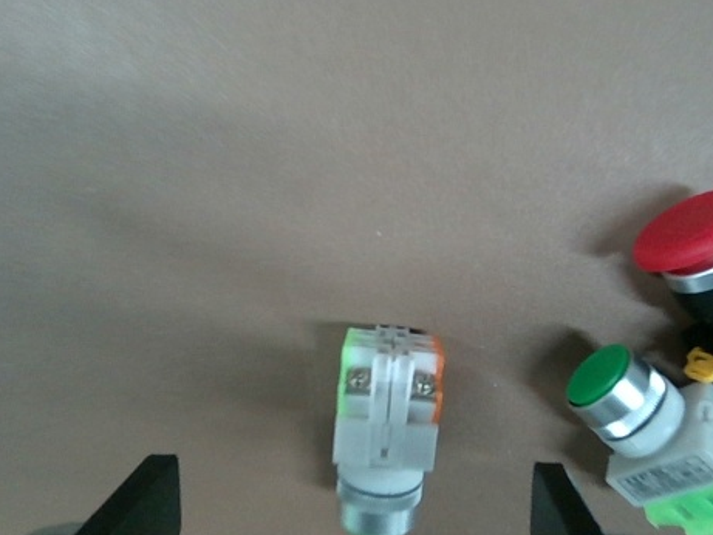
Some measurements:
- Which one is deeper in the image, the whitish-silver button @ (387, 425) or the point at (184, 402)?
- the point at (184, 402)
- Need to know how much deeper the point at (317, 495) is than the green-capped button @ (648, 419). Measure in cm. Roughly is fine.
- 4 centimetres
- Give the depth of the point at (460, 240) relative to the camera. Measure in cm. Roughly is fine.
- 20 centimetres
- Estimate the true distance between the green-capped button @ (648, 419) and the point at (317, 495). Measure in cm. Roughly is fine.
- 12 centimetres
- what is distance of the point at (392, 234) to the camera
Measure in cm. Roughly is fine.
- 20 centimetres
